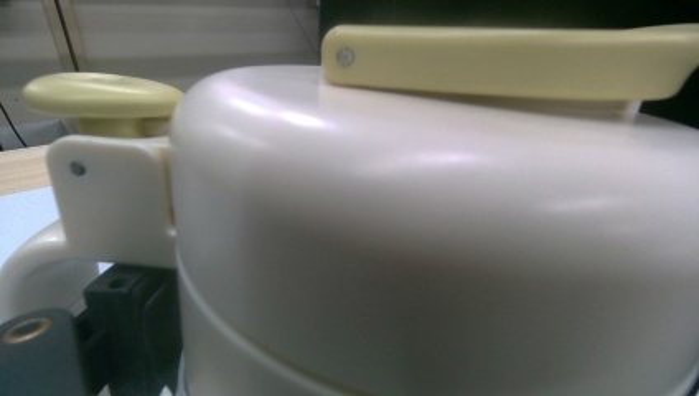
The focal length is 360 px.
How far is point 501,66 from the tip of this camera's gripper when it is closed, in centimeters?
6.5

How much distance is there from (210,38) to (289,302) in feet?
4.596

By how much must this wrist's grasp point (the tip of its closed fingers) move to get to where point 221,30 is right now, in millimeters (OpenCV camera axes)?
(-454, -592, 1134)

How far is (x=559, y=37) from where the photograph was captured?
51 millimetres

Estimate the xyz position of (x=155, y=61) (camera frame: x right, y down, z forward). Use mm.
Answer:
(-642, -452, 1184)

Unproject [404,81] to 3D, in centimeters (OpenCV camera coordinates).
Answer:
(1.0, -2.0, 6.1)

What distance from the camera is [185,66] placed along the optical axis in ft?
4.084

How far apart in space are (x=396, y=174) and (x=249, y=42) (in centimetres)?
145.3

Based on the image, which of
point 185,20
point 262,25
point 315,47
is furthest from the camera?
point 315,47

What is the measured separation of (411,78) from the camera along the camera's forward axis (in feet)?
0.199

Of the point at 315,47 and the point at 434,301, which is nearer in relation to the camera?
the point at 434,301

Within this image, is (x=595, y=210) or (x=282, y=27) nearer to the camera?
(x=595, y=210)

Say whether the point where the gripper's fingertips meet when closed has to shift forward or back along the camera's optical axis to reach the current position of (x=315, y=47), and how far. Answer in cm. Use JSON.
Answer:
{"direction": "forward", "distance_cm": 138.4}

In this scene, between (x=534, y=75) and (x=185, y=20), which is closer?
(x=534, y=75)

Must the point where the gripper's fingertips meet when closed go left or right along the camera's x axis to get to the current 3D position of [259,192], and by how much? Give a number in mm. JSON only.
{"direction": "left", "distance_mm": 22}

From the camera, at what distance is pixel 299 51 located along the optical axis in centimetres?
146.4

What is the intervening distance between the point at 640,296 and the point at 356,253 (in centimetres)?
3.4

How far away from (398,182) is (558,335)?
27 millimetres

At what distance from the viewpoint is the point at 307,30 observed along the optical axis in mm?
1429

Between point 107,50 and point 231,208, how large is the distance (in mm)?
1350

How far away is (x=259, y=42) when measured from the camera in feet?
4.416

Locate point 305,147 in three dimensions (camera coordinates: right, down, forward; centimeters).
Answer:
(-0.5, -0.6, 4.6)

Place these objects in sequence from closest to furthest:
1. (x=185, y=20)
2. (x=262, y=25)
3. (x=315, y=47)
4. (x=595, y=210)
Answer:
(x=595, y=210)
(x=185, y=20)
(x=262, y=25)
(x=315, y=47)

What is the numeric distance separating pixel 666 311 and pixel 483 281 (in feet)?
0.075

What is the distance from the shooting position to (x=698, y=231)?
0.136ft

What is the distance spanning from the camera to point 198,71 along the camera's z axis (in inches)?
50.35

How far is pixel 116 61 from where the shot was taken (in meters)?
1.121
